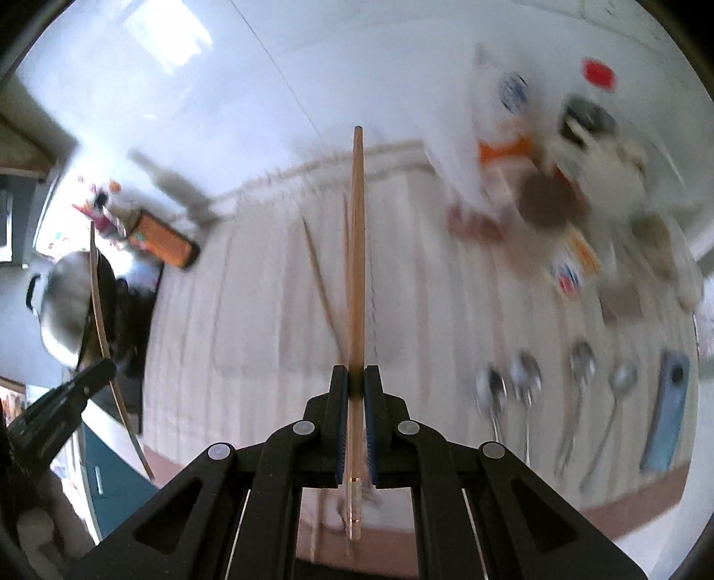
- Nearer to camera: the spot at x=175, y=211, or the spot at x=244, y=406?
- the spot at x=244, y=406
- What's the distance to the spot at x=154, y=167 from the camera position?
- 29.8 cm
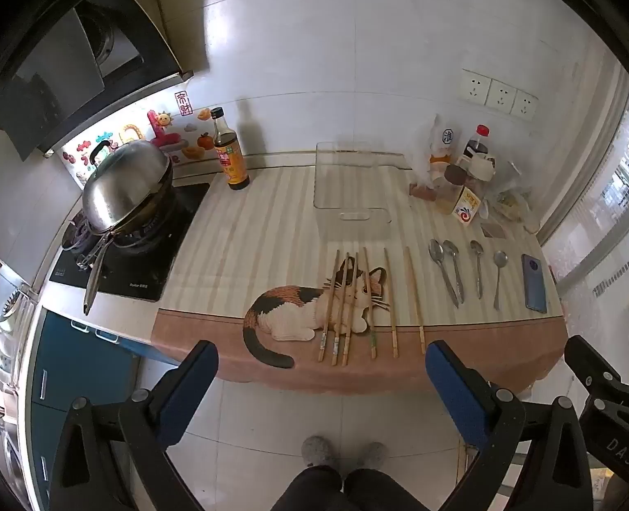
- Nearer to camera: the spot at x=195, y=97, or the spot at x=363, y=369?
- the spot at x=363, y=369
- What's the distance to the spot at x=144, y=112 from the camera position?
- 53.3 cm
